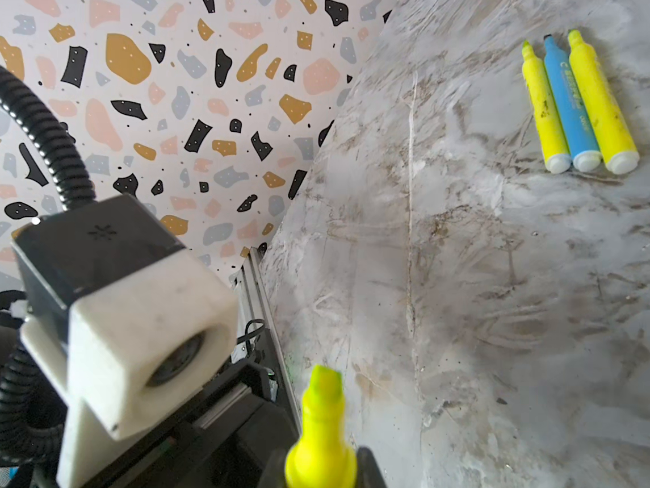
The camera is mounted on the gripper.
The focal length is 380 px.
### Is 600 millimetres more than the distance from the fingertips to the blue pen at (562, 79)?
Yes

### Give the lateral move that would center the gripper on the yellow pen at (607, 120). A rough figure will do.
Right by 176 millimetres

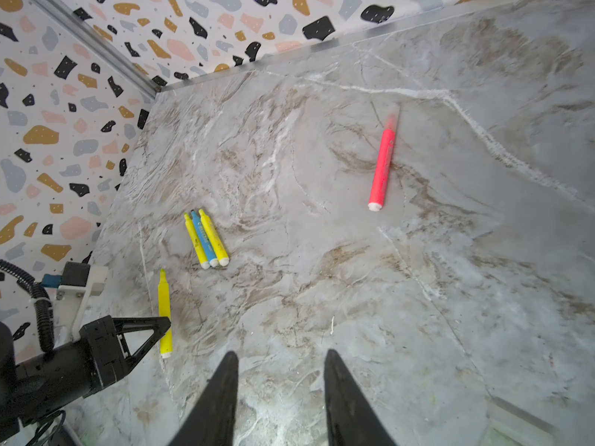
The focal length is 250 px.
### Is 700 millimetres more than the distance from the fingertips to the blue pen at (195, 217)?
Yes

### Give the lateral move that would center the gripper on the pink-red pen at (394, 110). A rough figure will do.
Right by 150 millimetres

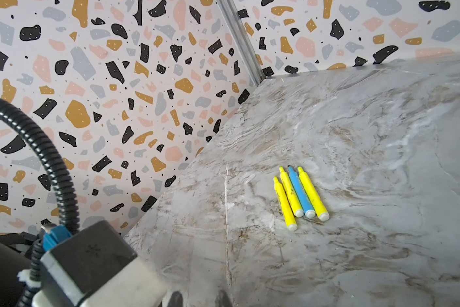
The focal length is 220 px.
### Is 160 millimetres more than the distance from the fingertips to the yellow pen at (320, 209)?
No

